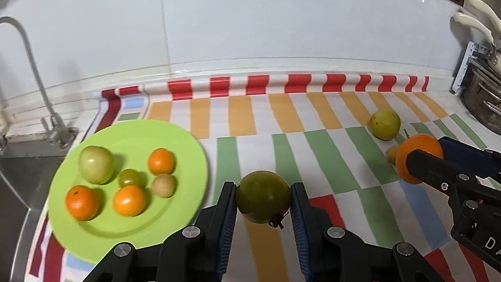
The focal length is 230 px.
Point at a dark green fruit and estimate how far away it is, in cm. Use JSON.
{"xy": [263, 196], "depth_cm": 10.6}
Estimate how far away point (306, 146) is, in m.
0.318
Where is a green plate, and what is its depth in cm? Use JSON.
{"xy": [182, 144], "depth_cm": 28.7}
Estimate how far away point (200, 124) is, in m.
0.345
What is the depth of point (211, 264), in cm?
6.3
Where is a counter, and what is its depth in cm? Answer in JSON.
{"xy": [326, 161], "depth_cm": 29.6}
